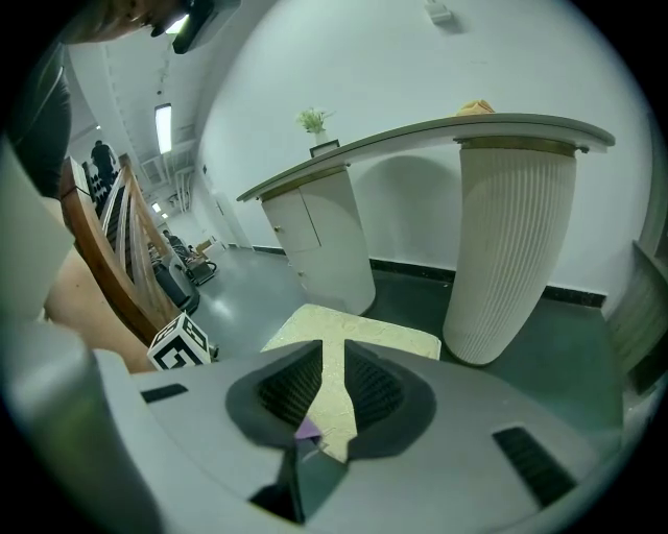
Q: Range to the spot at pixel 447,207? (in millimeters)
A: 637 mm
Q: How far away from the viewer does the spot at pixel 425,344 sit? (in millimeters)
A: 242 mm
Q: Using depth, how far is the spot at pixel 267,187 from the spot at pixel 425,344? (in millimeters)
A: 554 mm
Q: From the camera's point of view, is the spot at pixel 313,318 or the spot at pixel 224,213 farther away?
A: The spot at pixel 224,213
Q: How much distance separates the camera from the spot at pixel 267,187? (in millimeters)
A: 423 mm
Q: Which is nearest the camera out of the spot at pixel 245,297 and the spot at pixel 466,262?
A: The spot at pixel 466,262
